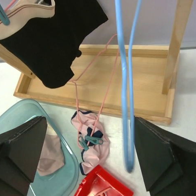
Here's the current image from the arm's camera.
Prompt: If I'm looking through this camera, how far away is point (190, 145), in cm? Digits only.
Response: 8

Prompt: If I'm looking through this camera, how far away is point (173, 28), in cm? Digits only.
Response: 24

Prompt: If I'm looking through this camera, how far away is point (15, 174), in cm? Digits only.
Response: 9

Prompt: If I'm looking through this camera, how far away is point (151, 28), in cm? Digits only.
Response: 50

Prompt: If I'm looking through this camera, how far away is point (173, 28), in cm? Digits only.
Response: 24

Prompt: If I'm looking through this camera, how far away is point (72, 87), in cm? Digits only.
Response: 60

